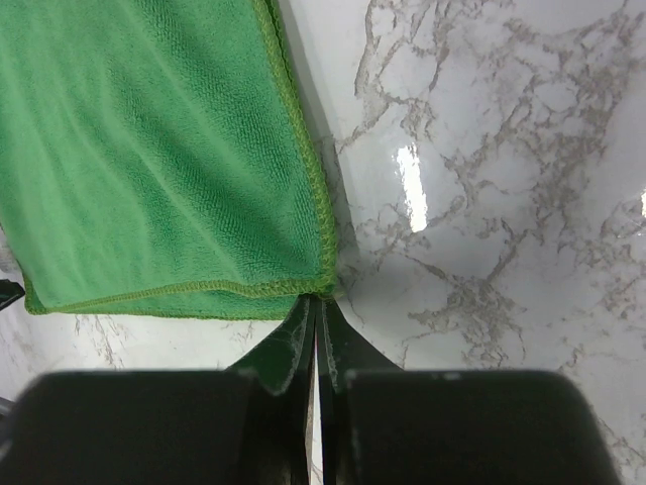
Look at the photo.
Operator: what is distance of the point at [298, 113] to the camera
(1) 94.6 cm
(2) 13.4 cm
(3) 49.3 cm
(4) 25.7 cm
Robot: 2
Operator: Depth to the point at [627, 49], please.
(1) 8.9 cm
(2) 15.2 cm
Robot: 1
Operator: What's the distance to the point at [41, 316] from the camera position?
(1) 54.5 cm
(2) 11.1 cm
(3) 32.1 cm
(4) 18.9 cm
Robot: 3
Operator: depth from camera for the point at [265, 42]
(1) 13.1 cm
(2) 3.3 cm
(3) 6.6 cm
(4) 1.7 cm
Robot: 1
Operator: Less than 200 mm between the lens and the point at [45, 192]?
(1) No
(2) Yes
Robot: 1
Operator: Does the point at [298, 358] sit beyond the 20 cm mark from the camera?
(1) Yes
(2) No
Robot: 2
